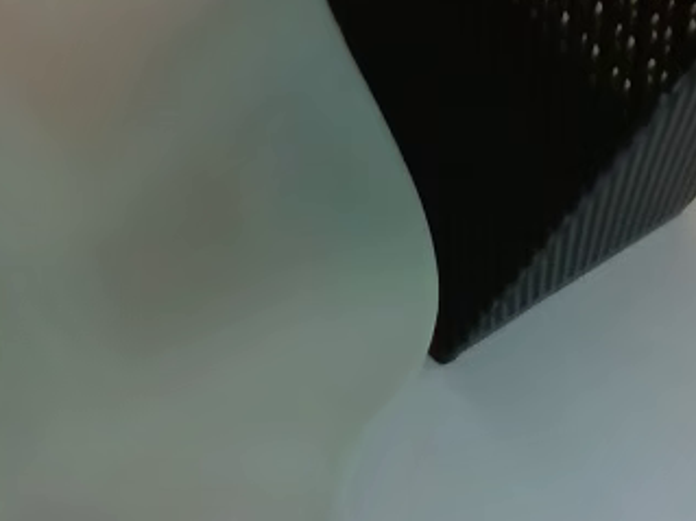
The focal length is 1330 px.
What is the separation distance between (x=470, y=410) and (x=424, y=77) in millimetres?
67

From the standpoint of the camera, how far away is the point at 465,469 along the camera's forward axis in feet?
0.783

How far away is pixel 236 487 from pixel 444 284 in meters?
0.065

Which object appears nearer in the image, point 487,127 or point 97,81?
point 487,127

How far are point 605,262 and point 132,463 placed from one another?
0.369 ft

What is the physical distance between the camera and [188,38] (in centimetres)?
22.2

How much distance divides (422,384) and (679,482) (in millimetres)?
51

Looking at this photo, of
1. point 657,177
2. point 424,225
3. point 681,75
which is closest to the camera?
point 681,75

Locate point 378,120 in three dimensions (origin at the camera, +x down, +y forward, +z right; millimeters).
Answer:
(-21, 198, 5)

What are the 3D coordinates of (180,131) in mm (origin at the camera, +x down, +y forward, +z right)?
(-22, 223, -28)

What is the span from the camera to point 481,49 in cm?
19.8

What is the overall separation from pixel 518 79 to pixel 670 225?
97 mm

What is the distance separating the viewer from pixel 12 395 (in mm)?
218

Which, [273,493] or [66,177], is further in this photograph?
[66,177]

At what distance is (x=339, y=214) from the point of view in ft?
0.661

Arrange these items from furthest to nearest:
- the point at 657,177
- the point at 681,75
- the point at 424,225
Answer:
1. the point at 657,177
2. the point at 424,225
3. the point at 681,75

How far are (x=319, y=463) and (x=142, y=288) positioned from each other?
6.0cm

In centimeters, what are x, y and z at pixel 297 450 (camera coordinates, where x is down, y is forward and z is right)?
(2.6, 18.1, -0.7)

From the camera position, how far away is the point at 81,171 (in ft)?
0.776

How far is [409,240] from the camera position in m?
0.195

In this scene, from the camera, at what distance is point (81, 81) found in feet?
0.772

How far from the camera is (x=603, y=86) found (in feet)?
0.598

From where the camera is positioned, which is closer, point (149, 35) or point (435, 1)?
point (435, 1)
